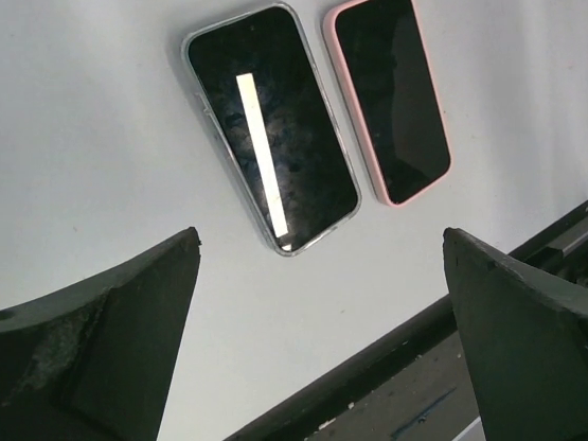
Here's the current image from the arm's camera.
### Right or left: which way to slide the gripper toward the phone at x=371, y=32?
right

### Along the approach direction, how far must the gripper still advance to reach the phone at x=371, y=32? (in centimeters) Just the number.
17.8

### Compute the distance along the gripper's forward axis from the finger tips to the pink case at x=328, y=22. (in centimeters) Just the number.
16.9

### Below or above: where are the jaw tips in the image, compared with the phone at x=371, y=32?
below

